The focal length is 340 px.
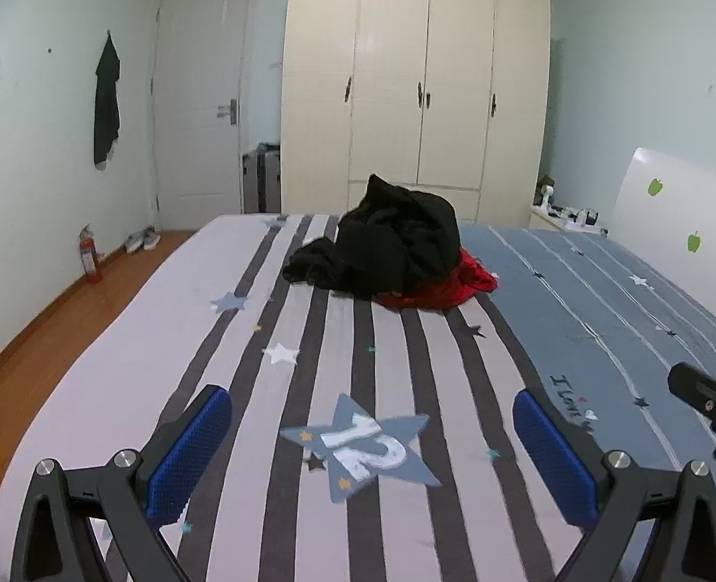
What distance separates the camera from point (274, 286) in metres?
0.879

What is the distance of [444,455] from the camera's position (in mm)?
443

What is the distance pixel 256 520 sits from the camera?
1.111 ft

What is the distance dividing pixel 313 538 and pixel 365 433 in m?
0.189

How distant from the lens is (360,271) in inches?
31.92

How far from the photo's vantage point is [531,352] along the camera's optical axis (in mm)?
661

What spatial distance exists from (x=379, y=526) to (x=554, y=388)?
0.436 metres

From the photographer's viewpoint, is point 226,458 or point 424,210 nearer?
point 226,458

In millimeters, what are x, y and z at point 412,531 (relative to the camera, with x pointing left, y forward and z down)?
(-62, 335, 298)

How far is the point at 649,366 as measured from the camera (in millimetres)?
595

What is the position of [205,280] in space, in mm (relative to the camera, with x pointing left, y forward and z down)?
(434, 890, -30)

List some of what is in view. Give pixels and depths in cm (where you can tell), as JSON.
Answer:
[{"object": "bed", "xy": [328, 558], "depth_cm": 30.0}, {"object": "headboard", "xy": [710, 214]}, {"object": "floor", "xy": [56, 323]}, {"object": "clothes", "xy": [383, 258], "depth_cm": 76.3}]

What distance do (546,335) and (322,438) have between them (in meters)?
0.575

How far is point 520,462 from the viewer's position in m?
0.419

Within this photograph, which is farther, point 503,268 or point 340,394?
point 503,268

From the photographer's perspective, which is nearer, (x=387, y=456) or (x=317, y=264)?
(x=387, y=456)

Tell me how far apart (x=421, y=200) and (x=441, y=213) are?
0.057 m

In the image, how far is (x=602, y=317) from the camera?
2.557ft
